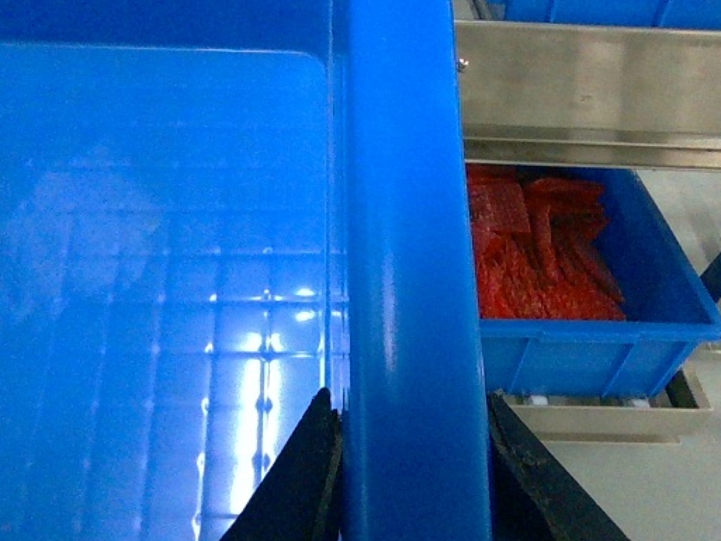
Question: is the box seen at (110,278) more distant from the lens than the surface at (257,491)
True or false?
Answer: True

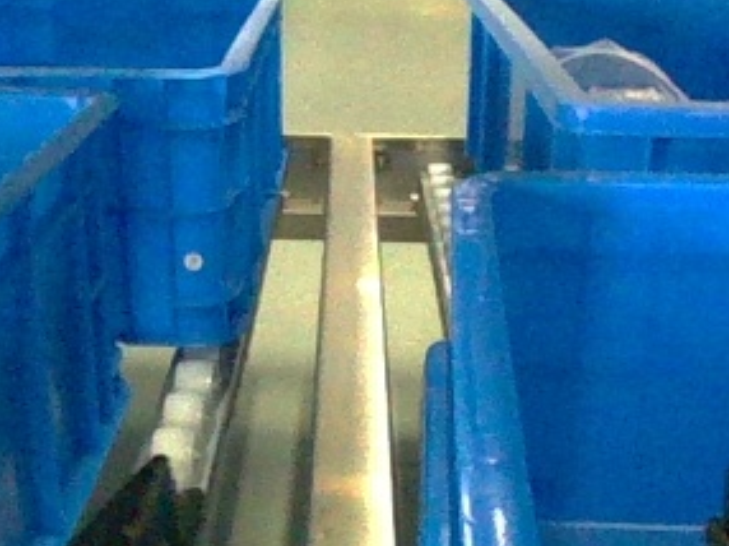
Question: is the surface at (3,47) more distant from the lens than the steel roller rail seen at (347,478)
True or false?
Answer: True

